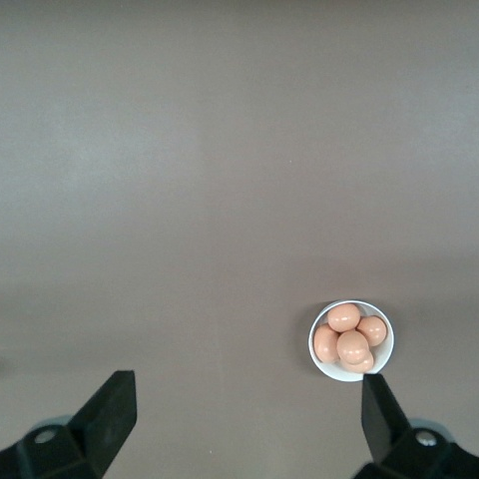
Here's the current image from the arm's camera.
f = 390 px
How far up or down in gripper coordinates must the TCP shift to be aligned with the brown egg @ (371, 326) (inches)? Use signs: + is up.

-3.9

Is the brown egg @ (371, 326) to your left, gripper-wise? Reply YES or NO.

NO

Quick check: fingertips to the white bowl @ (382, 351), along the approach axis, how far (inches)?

14.5

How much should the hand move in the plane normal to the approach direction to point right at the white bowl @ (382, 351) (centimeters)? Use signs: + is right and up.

+16.4, -14.2

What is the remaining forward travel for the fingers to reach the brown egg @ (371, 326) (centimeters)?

35.6

